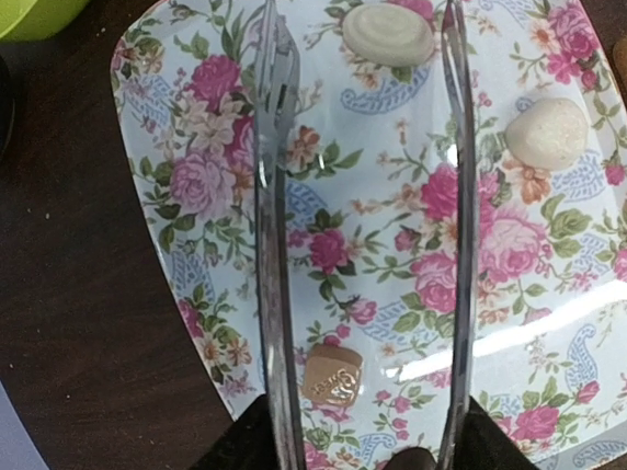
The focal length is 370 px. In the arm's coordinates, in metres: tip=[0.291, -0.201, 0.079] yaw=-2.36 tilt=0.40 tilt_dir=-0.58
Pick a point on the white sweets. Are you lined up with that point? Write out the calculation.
White sweets: pixel (389, 34)
Where the gripper would land: (376, 339)
Gap right in the picture ≈ 0.006 m
Gap up in the picture ≈ 0.127 m
Picture right, in the arm's axes = (cos(yaw), sin(yaw)) = (cos(-2.36), sin(-2.36)) = (-0.710, -0.704)
Picture up, in the arm's axes = (-sin(yaw), cos(yaw)) = (0.704, -0.710)
Move = gap right · picture right + gap up · picture up = 0.006 · (-0.710, -0.704) + 0.127 · (0.704, -0.710) = (0.085, -0.094) m
New position = tip + move = (0.291, -0.201) + (0.085, -0.094) = (0.376, -0.295) m
Length of the move = √(0.085² + (-0.094)²) = 0.127 m
Lined up (within 0.02 m)? 0.127 ≥ 0.02, so no
